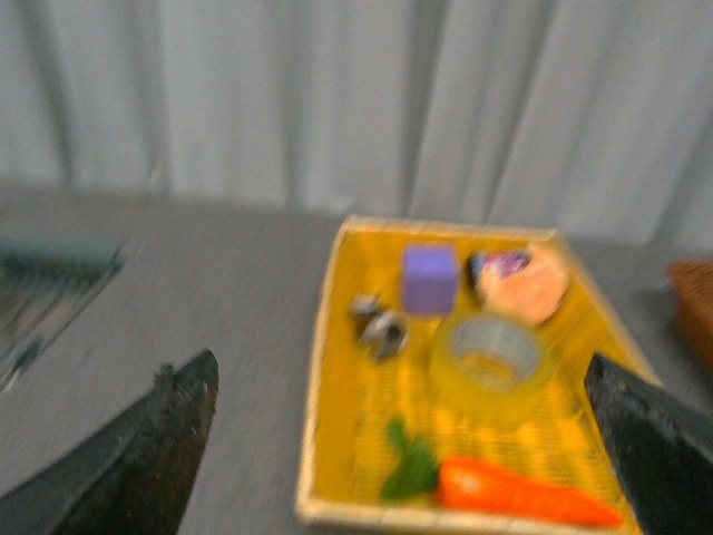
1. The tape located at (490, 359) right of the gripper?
Yes
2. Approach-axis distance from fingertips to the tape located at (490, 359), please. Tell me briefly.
280mm more.
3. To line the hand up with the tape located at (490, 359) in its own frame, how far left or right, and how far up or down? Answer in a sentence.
Shift 132mm to the right and 243mm down.
